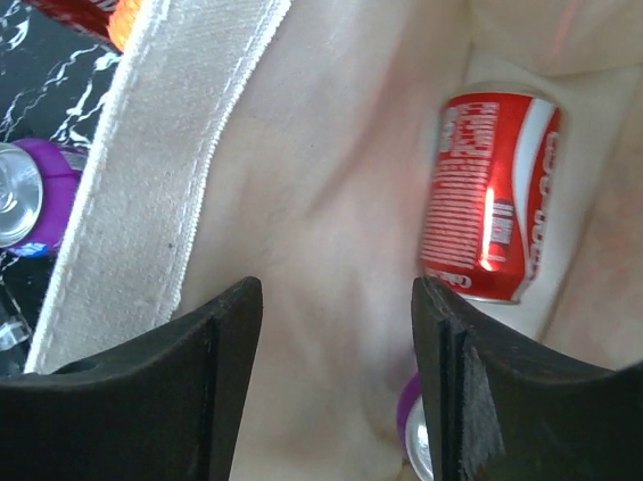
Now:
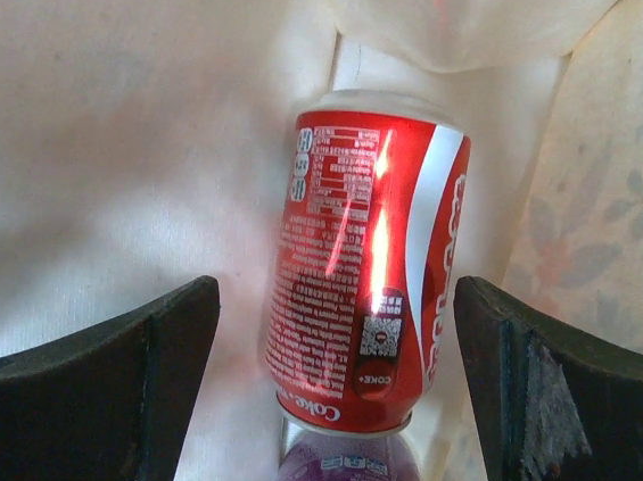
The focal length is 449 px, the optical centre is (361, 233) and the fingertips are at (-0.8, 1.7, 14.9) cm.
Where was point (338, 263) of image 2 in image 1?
[470, 184]
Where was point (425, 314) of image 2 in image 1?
[527, 220]
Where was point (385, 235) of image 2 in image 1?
[499, 165]
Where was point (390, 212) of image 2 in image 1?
[503, 150]
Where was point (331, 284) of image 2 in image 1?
[466, 197]
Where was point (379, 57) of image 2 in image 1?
[503, 64]
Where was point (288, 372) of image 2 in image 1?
[436, 255]
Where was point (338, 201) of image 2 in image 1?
[471, 147]
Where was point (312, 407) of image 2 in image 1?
[451, 278]
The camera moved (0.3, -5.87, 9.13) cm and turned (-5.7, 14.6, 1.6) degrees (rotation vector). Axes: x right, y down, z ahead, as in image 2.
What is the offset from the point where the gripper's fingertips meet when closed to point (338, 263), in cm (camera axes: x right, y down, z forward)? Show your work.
Match in image 1: (470, 184)
Lens distortion: small
Without the rotation = (470, 184) rotated by (5.7, -14.6, -1.6) degrees = (352, 139)
Shift in y = 139 − 263 = -124 px
Pixels from centre = 139 − 233 = -94 px
Depth = (focal length × move down − pixels from centre × move ahead) / shift = (449 × (-5.87) − (-94) × 9.13) / (-124) = (-2635.63 − (-858.22)) / (-124) = -1777.41 / (-124) = 14.3 cm
Right of the camera = (x − centre x) × depth / focal length = (338 − 361) × 14.3 / 449 = -0.7 cm
Down from the camera = (y − centre y) × depth / focal length = (263 − 233) × 14.3 / 449 = 1.0 cm
From the fingertips = (right, down, depth) − fingertips = (-0.7, 1.0, 14.3) − (-0.8, 1.7, 14.9) = (0.1, -0.7, -0.6) cm
Between the fingers? yes
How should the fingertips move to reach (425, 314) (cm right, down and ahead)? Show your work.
Match in image 1: (527, 220)
Lens distortion: small
Without the rotation = (527, 220) rotated by (5.7, -14.6, -1.6) degrees = (405, 174)
Shift in y = 174 − 314 = -140 px
Pixels from centre = 174 − 233 = -59 px
Depth = (focal length × move down − pixels from centre × move ahead) / shift = (449 × (-5.87) − (-59) × 9.13) / (-140) = (-2635.63 − (-538.67)) / (-140) = -2096.96 / (-140) = 15.0 cm
Right of the camera = (x − centre x) × depth / focal length = (425 − 361) × 15.0 / 449 = 2.1 cm
Down from the camera = (y − centre y) × depth / focal length = (314 − 233) × 15.0 / 449 = 2.7 cm
From the fingertips = (right, down, depth) − fingertips = (2.1, 2.7, 15.0) − (-0.8, 1.7, 14.9) = (2.9, 1.0, 0.1) cm
Between the fingers? maybe
